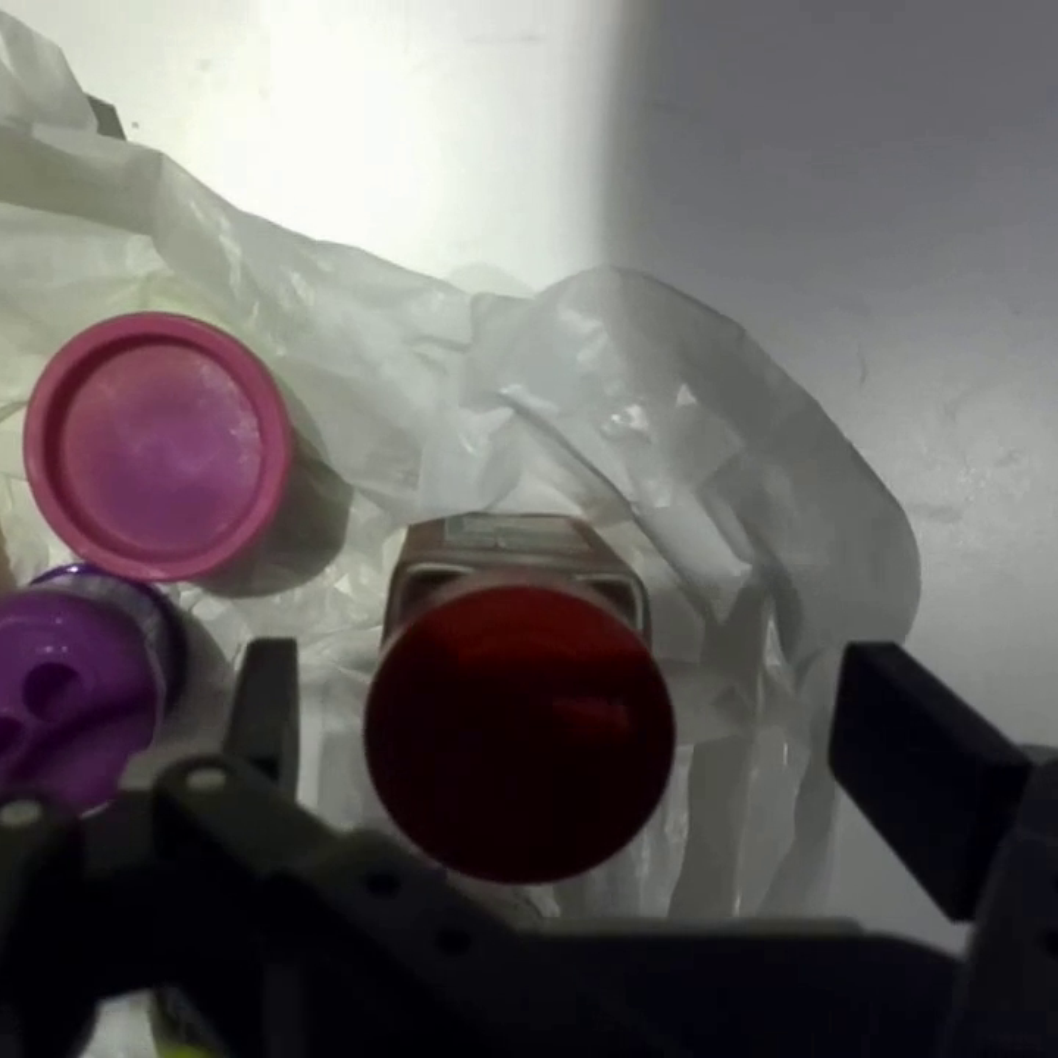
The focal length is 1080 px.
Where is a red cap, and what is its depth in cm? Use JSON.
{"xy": [517, 707], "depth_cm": 14.9}
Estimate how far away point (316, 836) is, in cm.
10.1
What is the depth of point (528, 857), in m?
0.151
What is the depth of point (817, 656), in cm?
20.8
